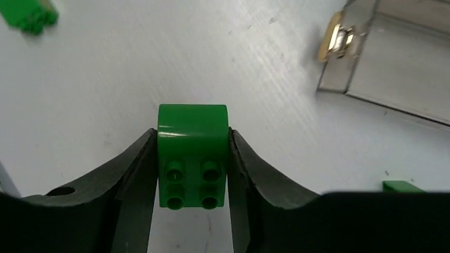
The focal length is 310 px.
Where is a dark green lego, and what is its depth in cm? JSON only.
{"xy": [192, 154], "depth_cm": 13.1}
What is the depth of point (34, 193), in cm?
28.6
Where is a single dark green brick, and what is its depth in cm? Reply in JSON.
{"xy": [21, 1], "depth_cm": 24.7}
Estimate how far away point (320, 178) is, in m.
0.266
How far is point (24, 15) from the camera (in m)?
0.248
